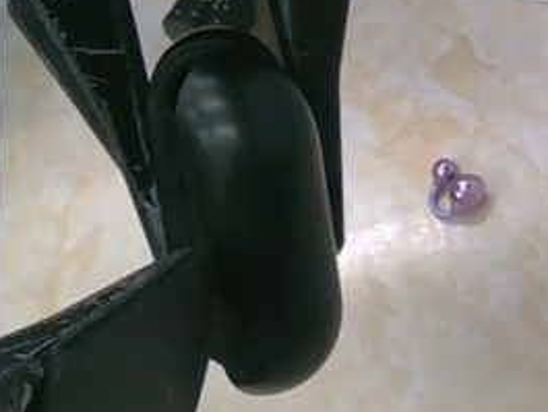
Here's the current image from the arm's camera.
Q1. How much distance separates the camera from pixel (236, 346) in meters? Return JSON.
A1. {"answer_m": 0.168}

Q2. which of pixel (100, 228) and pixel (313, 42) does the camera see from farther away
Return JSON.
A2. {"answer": "pixel (100, 228)"}

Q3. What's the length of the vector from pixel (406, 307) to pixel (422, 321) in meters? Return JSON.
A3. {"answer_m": 0.010}

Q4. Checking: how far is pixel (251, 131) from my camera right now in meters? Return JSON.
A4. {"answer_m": 0.153}

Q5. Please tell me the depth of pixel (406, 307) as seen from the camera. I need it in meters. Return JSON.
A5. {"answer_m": 0.401}

